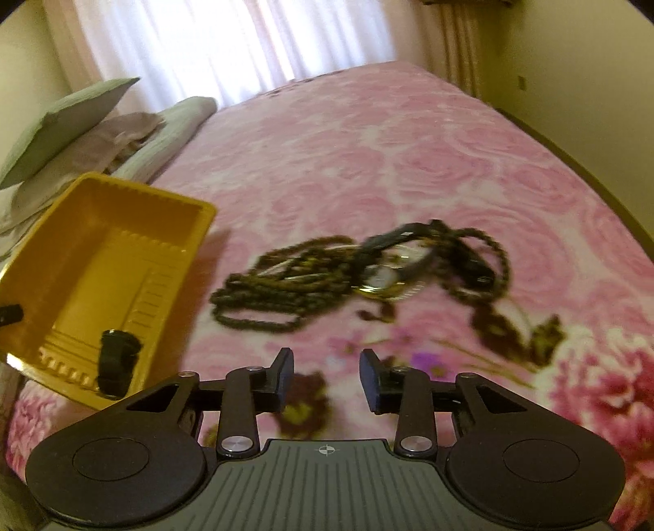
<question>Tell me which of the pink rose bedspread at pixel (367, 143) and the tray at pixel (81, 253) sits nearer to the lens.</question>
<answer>tray</answer>
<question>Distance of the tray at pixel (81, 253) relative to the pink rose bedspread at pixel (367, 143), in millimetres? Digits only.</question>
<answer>455</answer>
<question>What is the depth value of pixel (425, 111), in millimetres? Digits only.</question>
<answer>496</answer>
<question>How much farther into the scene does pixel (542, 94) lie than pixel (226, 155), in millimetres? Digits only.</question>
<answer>482</answer>
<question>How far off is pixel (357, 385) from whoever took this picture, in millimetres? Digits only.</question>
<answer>190</answer>
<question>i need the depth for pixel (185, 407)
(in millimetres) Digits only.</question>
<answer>70</answer>
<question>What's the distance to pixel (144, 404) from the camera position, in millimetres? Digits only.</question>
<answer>70</answer>
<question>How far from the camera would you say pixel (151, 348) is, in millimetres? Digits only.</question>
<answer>221</answer>
